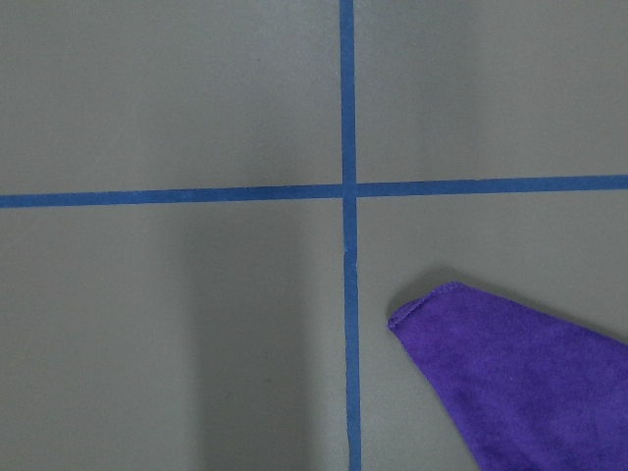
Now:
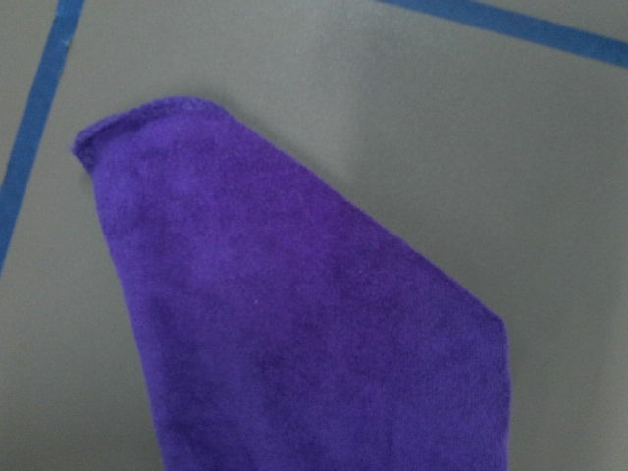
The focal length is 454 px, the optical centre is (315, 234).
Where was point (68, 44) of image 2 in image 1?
[356, 266]
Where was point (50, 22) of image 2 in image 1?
[343, 257]
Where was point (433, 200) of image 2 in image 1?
[578, 293]
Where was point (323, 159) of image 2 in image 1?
[511, 288]
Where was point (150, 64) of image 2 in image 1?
[403, 264]
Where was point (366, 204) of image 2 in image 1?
[542, 305]
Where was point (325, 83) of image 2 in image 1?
[501, 248]
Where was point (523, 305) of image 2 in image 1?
out of view
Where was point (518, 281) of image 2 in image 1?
out of view
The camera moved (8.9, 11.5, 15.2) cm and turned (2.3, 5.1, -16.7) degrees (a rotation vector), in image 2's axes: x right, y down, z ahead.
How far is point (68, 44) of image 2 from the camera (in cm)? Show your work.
In image 1: (356, 266)
Lens distortion: small
Without the rotation = (356, 266) rotated by (-2.3, -5.1, 16.7) degrees = (303, 289)
Parallax in y = 289 − 44 = 245 px
Pixels from centre = 289 − 234 = 55 px
Depth = (focal length × move down − pixels from centre × move ahead) / parallax = (454 × 11.5 − 55 × 15.2) / 245 = (5221 − 836) / 245 = 4385 / 245 = 17.9 cm
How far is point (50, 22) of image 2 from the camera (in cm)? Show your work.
In image 1: (343, 257)
Lens distortion: small
Without the rotation = (343, 257) rotated by (-2.3, -5.1, 16.7) degrees = (293, 276)
Parallax in y = 276 − 22 = 254 px
Pixels from centre = 276 − 234 = 42 px
Depth = (focal length × move down − pixels from centre × move ahead) / parallax = (454 × 11.5 − 42 × 15.2) / 254 = (5221 − 638.4) / 254 = 4582.6 / 254 = 18.0 cm
